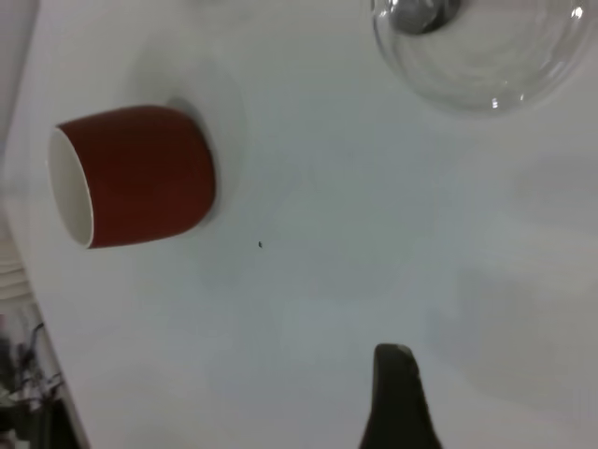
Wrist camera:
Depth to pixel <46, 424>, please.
134.5 cm
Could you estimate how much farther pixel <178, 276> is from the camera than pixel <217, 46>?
12.6 cm
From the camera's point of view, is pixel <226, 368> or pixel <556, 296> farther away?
pixel <226, 368>
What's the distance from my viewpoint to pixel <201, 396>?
51.3 cm
